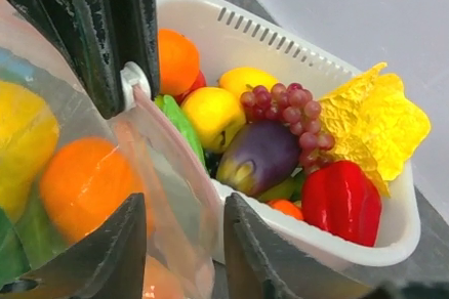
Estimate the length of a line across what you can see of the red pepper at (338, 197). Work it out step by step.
Actual span ≈ 7.6 cm
Edges: (303, 186), (380, 211)
Span in the image = √((380 − 303)² + (211 − 186)²) = 81 px
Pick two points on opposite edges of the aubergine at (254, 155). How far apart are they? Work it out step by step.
Actual span ≈ 7.0 cm
Edges: (233, 141), (288, 177)
Span in the image = √((288 − 233)² + (177 − 141)²) = 66 px
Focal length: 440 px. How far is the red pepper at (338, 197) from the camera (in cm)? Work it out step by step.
Distance from the camera = focal length × actual span ÷ span in the image = 440 × 7.6 ÷ 81 = 41.3 cm
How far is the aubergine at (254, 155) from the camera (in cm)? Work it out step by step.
Distance from the camera = focal length × actual span ÷ span in the image = 440 × 7.0 ÷ 66 = 46.7 cm
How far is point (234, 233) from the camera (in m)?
0.11
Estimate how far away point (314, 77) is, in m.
0.56
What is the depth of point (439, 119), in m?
0.68
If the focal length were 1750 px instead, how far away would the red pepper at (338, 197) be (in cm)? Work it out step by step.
Distance from the camera = focal length × actual span ÷ span in the image = 1750 × 7.6 ÷ 81 = 164.2 cm
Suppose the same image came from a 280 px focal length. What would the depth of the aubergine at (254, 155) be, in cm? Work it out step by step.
Distance from the camera = focal length × actual span ÷ span in the image = 280 × 7.0 ÷ 66 = 29.7 cm
